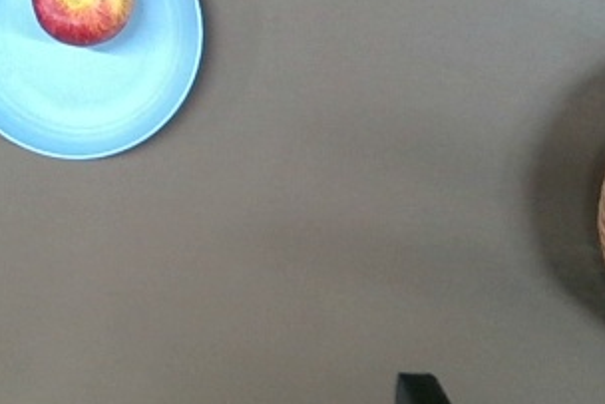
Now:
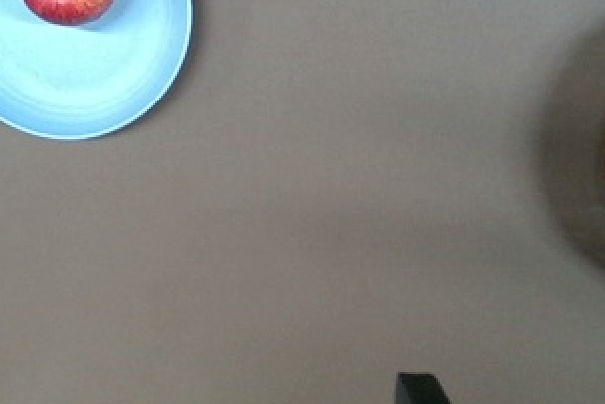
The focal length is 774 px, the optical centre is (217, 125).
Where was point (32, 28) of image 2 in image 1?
[41, 46]
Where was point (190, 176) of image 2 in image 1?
[189, 199]
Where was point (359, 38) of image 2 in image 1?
[363, 72]
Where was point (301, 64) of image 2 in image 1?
[305, 95]
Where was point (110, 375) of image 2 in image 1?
[99, 394]
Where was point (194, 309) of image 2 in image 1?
[186, 331]
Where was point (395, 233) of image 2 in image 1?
[388, 264]
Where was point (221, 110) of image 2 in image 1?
[225, 136]
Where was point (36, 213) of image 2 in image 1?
[34, 230]
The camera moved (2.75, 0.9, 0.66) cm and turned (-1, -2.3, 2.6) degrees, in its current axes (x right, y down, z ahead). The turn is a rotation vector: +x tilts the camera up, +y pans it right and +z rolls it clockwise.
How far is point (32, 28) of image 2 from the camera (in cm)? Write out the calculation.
Same point in image 1: (41, 46)
Lens distortion: small
With the camera's turn undone = (41, 46) rotated by (1, 2.3, -2.6) degrees = (69, 40)
Shift in x = 69 - 32 = 37 px
Pixels from centre = 69 - 217 = -148 px
Depth = (focal length × move right - pixels from centre × move ahead) / shift = (774 × 2.75 - (-148) × 0.66) / 37 = (2128.5 - (-97.68)) / 37 = 2226.18 / 37 = 60.2 cm
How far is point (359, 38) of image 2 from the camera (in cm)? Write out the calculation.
Same point in image 1: (363, 72)
Lens distortion: small
With the camera's turn undone = (363, 72) rotated by (1, 2.3, -2.6) degrees = (393, 51)
Shift in x = 393 - 359 = 34 px
Pixels from centre = 393 - 217 = 176 px
Depth = (focal length × move right - pixels from centre × move ahead) / shift = (774 × 2.75 - 176 × 0.66) / 34 = (2128.5 - 116.16) / 34 = 2012.34 / 34 = 59.2 cm
